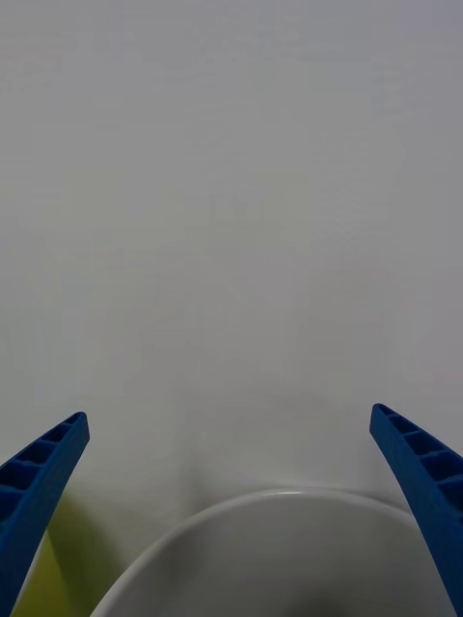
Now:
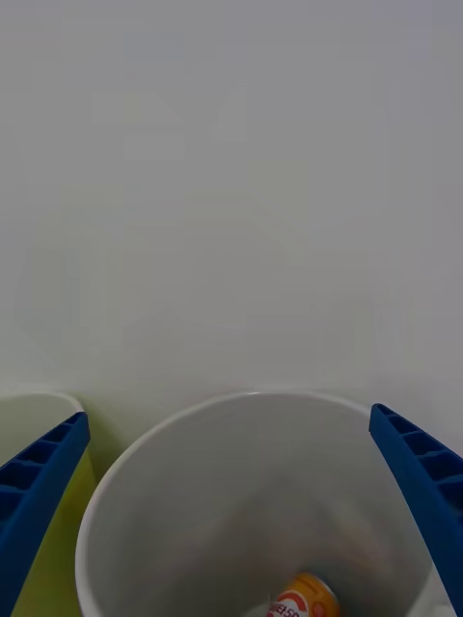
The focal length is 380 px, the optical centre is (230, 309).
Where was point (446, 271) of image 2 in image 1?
out of view
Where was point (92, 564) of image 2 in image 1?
out of view
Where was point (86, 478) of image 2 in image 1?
[50, 603]
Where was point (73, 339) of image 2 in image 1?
[32, 409]
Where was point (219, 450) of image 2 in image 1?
[233, 570]
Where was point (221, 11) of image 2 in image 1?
out of view
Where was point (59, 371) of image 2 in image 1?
[16, 446]
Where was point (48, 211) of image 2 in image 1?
out of view
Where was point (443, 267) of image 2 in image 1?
out of view
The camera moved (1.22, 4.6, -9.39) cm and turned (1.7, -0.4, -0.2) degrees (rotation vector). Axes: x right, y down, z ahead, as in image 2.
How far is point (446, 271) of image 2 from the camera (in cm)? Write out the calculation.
Same point in image 1: out of view, so can't triangulate
Depth by eye ≈ 25.7 cm
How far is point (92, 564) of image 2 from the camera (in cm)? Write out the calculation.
Same point in image 1: out of view, so can't triangulate
Depth by eye ≈ 20.8 cm
